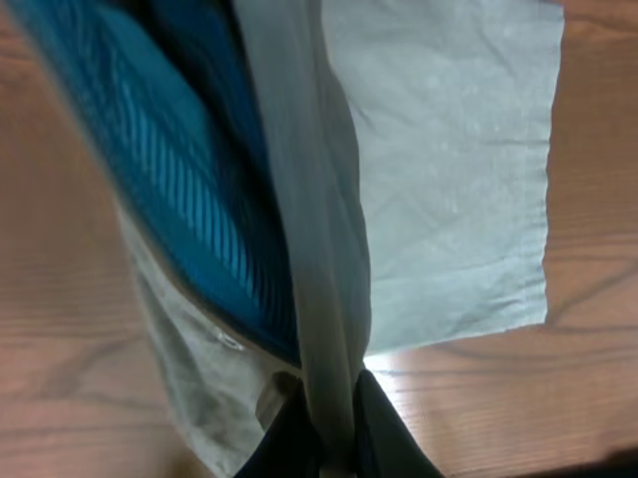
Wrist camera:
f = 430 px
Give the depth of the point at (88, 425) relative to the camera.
13.6 inches

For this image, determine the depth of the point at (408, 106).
12.1 inches

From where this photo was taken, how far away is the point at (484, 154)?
12.6 inches

